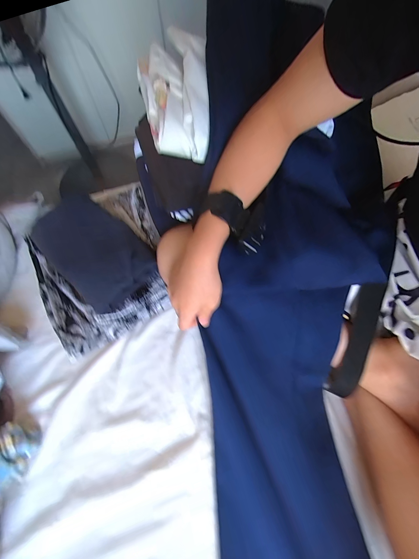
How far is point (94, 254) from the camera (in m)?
0.416
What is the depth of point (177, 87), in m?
0.334
